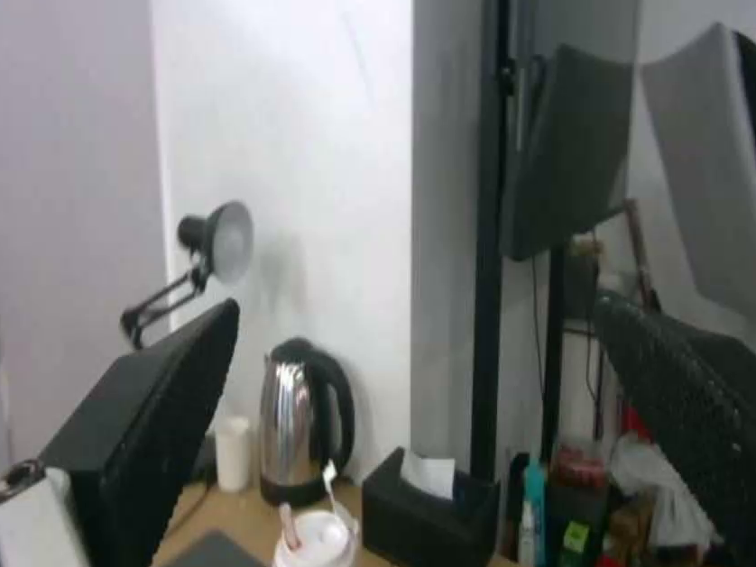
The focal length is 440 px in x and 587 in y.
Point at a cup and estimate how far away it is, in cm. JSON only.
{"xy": [232, 428], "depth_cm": 90.7}
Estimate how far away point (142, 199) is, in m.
1.240
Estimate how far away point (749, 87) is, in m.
1.205
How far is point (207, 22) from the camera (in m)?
1.076
